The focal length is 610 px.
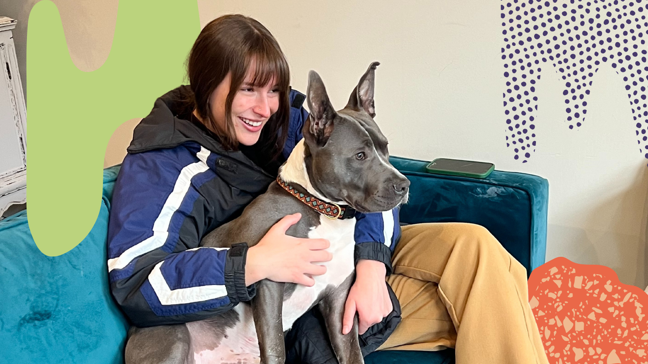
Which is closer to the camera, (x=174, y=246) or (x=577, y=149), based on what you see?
(x=174, y=246)

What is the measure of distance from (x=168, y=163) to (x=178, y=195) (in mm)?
90

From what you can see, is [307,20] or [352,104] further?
[307,20]

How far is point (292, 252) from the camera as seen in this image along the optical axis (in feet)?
4.76

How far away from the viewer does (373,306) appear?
1.57m

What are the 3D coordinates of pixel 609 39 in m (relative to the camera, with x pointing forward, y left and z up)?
(2.07, -0.97, 0.48)

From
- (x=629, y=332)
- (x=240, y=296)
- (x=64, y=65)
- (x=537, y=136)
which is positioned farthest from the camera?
(x=64, y=65)

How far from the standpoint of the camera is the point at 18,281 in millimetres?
1363

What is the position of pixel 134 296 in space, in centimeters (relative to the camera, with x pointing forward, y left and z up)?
(143, 44, -27)

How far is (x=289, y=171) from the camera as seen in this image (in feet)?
5.17

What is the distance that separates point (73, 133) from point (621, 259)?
220 centimetres

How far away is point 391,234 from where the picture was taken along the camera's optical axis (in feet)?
5.81

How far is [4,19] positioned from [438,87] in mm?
2141

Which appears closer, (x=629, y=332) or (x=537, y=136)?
(x=629, y=332)

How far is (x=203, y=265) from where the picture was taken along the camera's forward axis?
1407 millimetres

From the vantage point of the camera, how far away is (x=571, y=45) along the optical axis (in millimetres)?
2128

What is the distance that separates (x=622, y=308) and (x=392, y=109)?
43.6 inches

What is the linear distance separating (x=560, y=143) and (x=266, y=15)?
1.31m

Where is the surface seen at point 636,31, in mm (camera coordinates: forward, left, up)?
(2039, -1041, 501)

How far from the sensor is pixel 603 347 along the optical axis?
1.87 metres

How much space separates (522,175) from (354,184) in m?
0.80

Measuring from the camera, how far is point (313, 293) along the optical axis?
5.13ft

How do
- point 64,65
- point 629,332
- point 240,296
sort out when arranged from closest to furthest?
point 240,296 < point 629,332 < point 64,65
